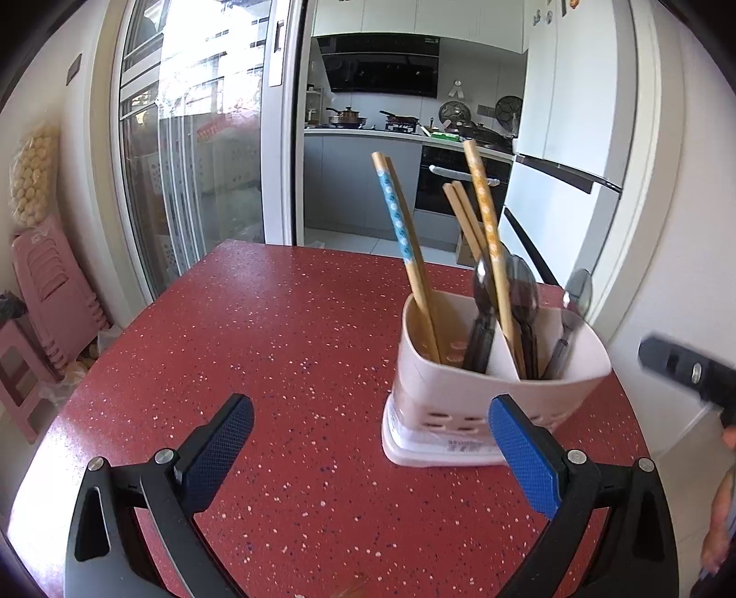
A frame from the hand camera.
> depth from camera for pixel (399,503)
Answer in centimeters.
19.3 cm.
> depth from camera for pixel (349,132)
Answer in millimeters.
1605 mm.
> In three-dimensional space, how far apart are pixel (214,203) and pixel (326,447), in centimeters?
70.8 cm.
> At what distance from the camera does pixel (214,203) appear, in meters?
0.645 m.
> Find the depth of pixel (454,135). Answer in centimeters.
161.8 cm.
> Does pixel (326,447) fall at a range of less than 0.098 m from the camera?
Nope.
